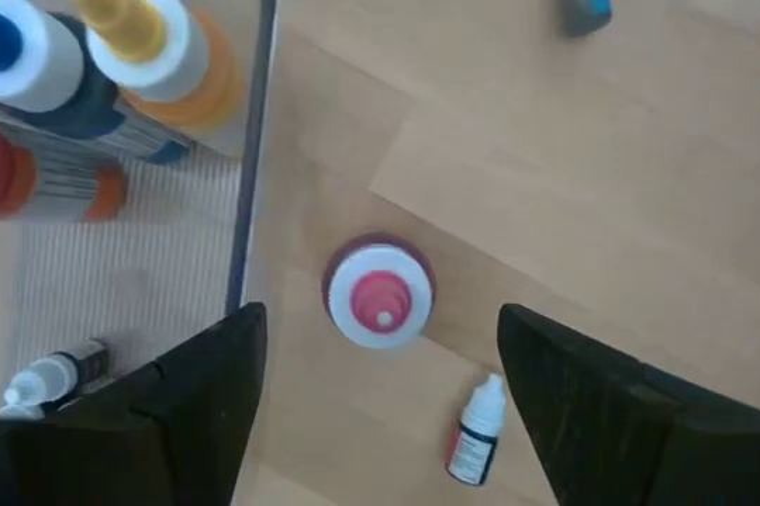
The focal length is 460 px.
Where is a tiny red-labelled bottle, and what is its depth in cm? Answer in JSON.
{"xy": [476, 435], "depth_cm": 20.0}
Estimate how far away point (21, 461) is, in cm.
3.4
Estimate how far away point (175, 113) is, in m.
0.130
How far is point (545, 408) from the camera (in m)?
0.086
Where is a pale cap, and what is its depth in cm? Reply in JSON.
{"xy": [377, 297], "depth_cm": 11.3}
